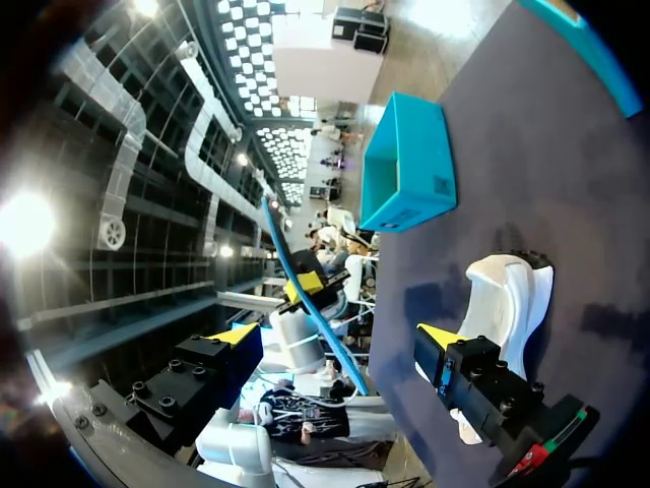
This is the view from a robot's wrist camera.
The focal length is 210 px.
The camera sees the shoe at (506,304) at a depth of 17 cm.
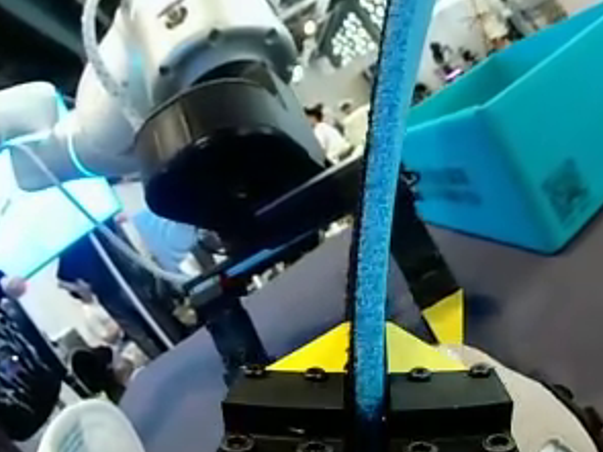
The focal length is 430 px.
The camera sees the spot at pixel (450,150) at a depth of 37 cm.
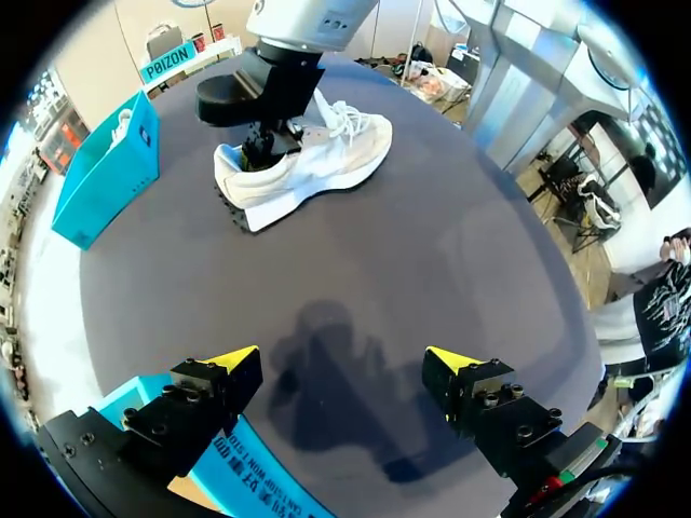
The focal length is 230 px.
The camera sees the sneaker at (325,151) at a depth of 26 cm.
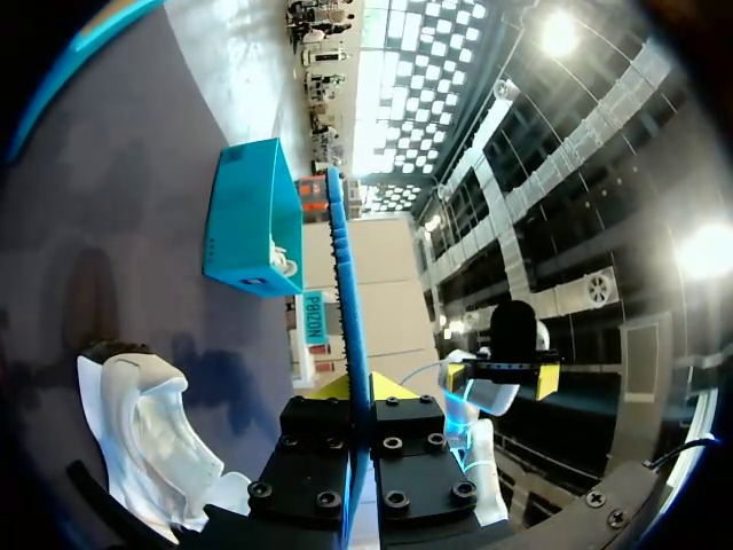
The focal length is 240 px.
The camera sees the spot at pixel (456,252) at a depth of 764 cm.
